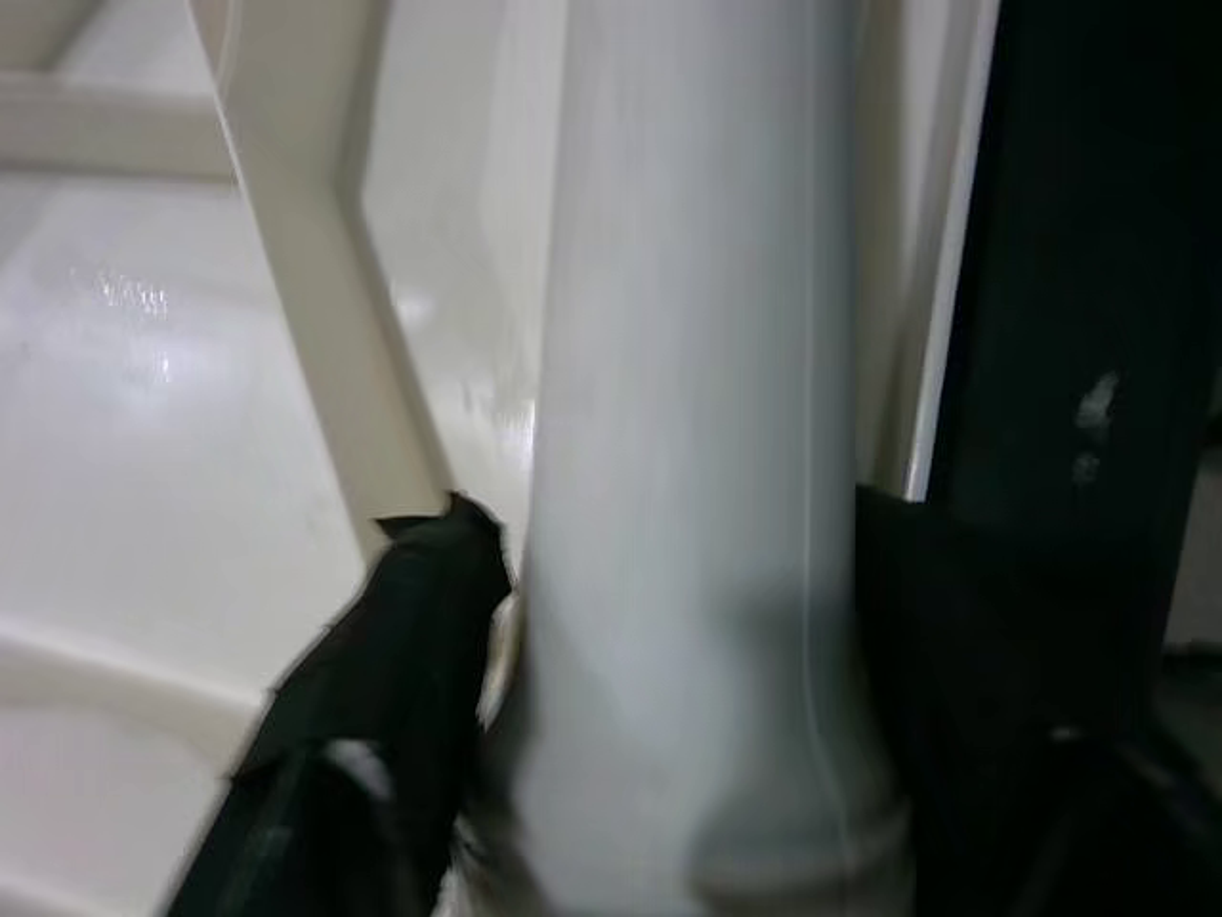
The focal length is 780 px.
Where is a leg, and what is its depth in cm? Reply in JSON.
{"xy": [688, 480], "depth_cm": 7.7}
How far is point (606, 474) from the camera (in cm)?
8.0
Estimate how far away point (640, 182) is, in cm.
8.4
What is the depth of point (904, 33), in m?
0.125
